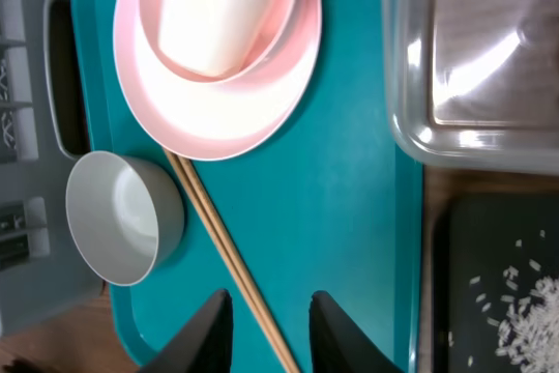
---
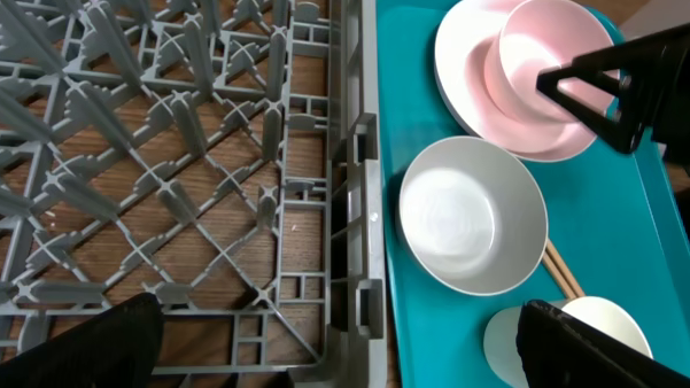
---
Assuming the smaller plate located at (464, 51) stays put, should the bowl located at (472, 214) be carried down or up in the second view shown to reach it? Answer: up
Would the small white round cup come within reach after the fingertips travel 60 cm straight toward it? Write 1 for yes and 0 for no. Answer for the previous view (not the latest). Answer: 1
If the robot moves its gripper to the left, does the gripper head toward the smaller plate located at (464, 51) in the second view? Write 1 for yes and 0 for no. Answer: 0
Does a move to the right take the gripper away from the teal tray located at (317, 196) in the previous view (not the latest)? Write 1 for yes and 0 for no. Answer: 0
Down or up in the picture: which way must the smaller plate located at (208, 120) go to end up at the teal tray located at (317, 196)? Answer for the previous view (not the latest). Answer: down
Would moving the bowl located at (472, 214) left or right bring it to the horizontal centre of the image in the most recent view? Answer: left
